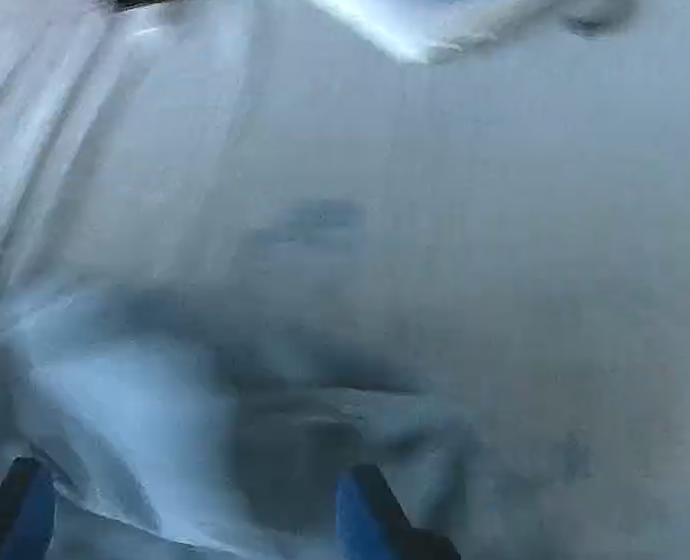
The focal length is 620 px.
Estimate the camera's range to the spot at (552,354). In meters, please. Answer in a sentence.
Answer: The depth of the spot at (552,354) is 0.254 m.
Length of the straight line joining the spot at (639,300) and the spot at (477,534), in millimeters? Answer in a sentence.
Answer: A straight line from the spot at (639,300) to the spot at (477,534) would be 127 mm long.
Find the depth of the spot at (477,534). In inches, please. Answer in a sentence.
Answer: In camera coordinates, the spot at (477,534) has a depth of 8.7 in.
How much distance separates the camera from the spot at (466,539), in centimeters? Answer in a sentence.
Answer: The distance from the camera to the spot at (466,539) is 22.2 cm.
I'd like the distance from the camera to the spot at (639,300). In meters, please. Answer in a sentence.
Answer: From where the picture was taken, the spot at (639,300) is about 0.263 m away.
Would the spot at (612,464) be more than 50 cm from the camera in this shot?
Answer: No.
